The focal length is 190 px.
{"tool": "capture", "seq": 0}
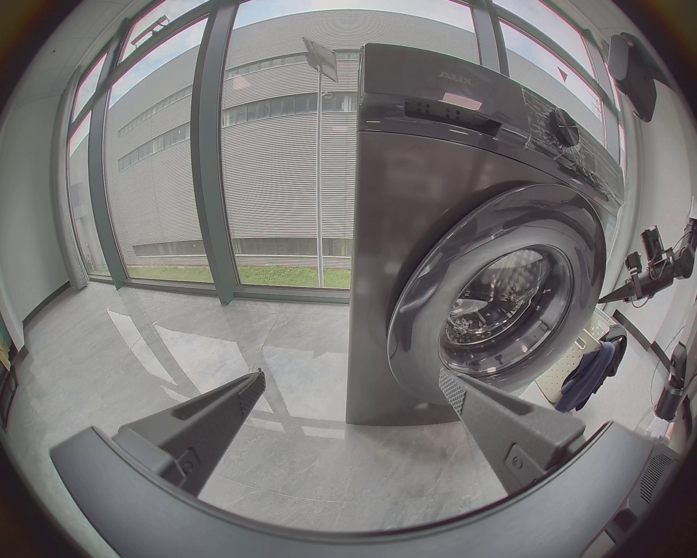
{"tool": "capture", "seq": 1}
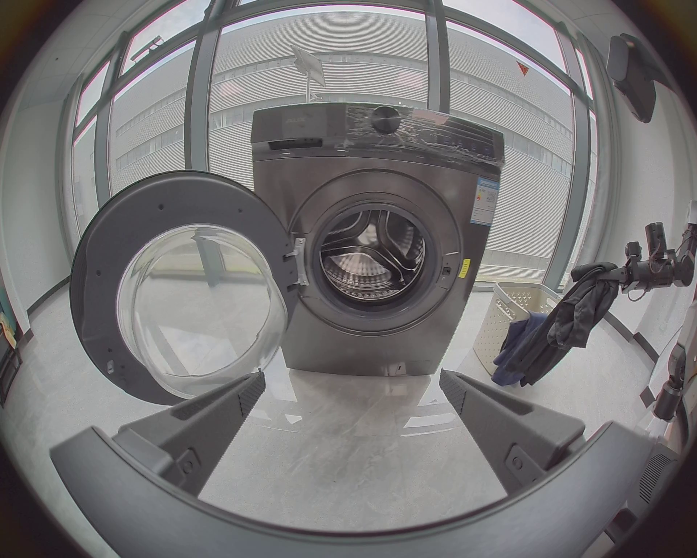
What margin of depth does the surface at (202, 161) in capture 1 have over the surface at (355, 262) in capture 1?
Around 28.5 cm.

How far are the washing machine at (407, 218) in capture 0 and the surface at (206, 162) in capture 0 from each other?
Around 107.3 cm.

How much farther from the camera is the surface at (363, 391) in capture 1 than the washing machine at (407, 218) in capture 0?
40.6 cm.

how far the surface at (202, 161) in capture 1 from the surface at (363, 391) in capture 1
Around 157.9 cm.

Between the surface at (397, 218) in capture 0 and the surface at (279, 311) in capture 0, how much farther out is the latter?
Around 80.2 cm.

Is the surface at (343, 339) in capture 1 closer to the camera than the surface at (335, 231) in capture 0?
Yes.

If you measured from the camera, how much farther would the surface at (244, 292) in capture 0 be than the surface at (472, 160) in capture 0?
Around 93.9 cm.

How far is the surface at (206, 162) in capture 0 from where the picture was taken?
Around 72.3 cm.

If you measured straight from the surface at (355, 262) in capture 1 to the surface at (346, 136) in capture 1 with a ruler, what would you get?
Around 38.9 cm.

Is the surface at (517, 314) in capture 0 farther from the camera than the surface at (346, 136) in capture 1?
Yes.

